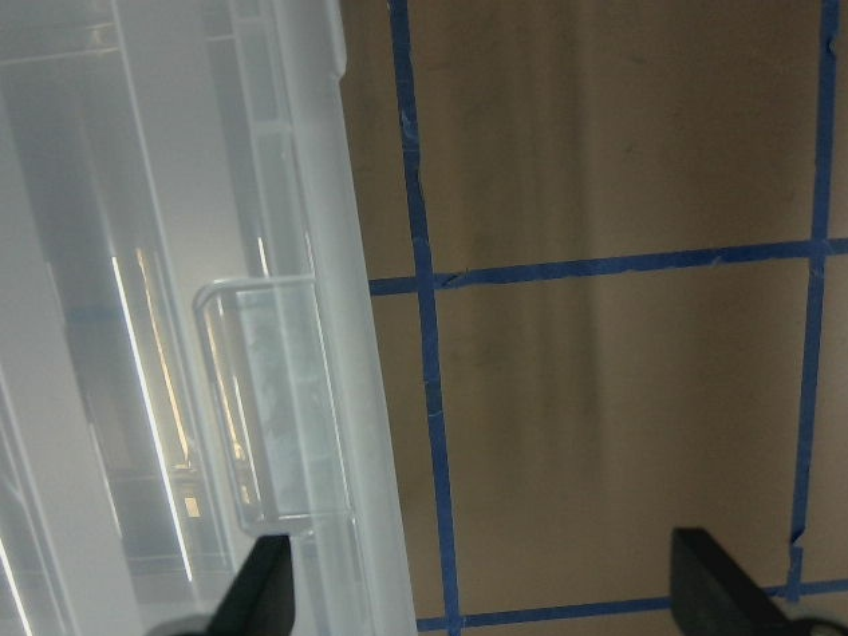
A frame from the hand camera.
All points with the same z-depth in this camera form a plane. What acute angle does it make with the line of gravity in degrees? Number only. 76
